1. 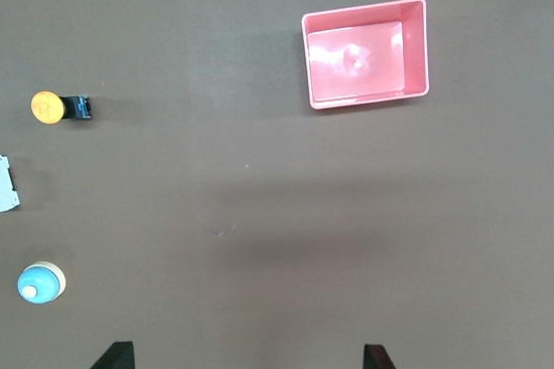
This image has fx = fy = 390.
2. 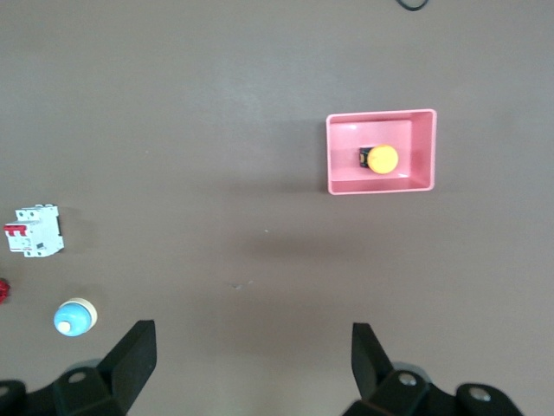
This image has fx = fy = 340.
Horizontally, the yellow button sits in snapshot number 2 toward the right.
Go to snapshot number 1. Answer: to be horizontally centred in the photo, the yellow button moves right.
